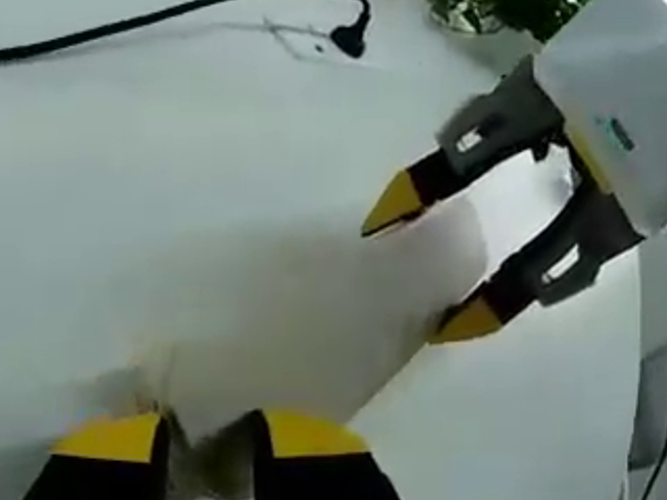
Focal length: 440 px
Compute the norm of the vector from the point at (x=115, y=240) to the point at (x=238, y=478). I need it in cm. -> 10.3 cm
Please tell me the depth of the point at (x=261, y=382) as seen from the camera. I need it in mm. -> 127 mm
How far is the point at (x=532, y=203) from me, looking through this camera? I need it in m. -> 0.523 m
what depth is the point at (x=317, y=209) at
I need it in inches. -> 9.7 in
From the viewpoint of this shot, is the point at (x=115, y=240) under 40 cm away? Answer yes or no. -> Yes
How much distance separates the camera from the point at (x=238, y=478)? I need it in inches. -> 4.3 in
